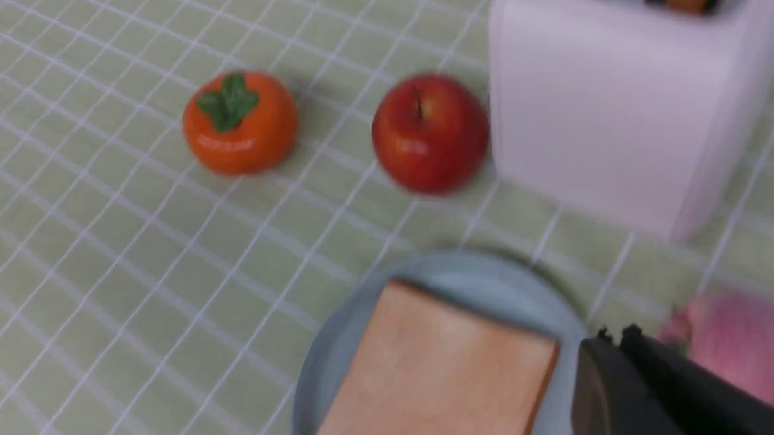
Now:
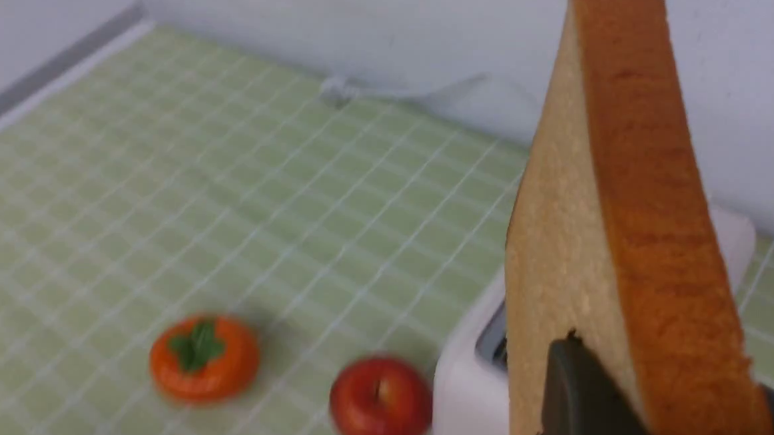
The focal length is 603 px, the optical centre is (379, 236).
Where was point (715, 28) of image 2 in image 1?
out of view
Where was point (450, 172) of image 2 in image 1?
out of view
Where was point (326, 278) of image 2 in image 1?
[362, 21]
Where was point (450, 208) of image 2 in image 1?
out of view
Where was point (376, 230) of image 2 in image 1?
out of view
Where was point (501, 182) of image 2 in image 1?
out of view
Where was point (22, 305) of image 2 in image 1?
[61, 104]
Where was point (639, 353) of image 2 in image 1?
out of view
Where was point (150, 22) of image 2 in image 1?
out of view
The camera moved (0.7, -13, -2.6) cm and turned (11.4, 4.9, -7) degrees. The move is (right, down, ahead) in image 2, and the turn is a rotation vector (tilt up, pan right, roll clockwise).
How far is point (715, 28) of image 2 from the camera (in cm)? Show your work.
Same point in image 1: out of view, so can't triangulate
Estimated depth ≈ 46.5 cm
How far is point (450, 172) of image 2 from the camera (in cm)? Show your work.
Same point in image 1: out of view, so can't triangulate
Estimated depth ≈ 68.3 cm
